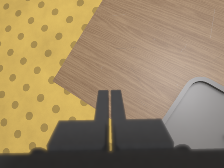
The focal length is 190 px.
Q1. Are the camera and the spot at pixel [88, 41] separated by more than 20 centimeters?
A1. Yes

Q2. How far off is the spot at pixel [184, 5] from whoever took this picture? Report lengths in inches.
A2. 14.0 inches

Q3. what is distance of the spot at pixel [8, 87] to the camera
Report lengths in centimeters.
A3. 41.2 centimeters

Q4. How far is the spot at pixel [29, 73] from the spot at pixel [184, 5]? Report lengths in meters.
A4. 0.333 meters

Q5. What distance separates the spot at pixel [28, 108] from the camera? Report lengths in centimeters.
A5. 39.1 centimeters

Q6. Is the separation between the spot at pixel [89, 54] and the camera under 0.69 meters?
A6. Yes

